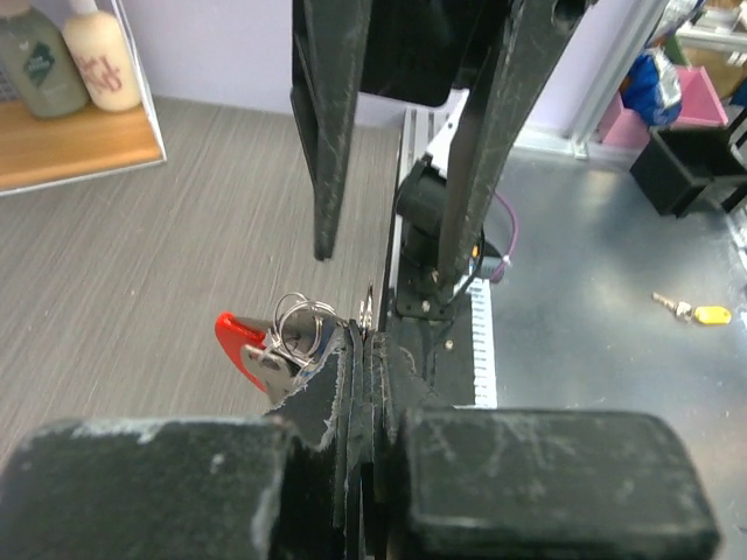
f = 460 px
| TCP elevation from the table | 33cm. |
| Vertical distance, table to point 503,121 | 39cm. |
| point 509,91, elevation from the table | 40cm. |
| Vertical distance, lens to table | 47cm. |
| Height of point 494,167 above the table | 38cm. |
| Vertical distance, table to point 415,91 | 37cm. |
